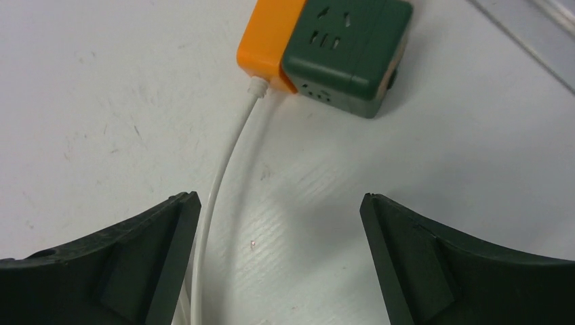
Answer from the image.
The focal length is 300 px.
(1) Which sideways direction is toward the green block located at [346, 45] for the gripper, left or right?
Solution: Right.
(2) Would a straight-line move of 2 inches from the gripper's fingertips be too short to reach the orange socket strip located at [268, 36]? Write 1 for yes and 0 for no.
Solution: 1
